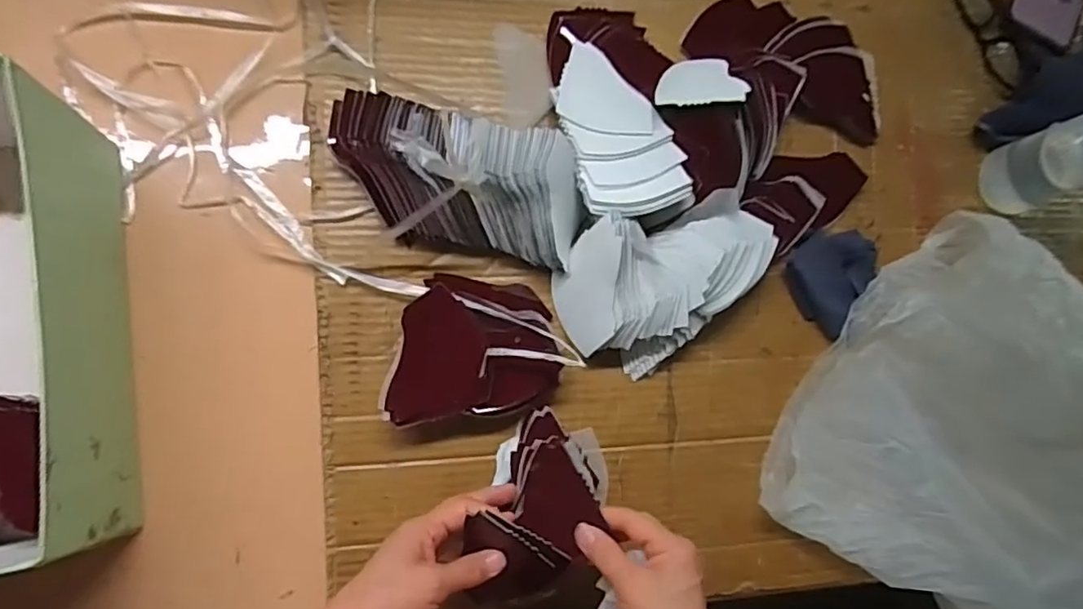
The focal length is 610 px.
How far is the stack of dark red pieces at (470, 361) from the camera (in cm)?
48.1
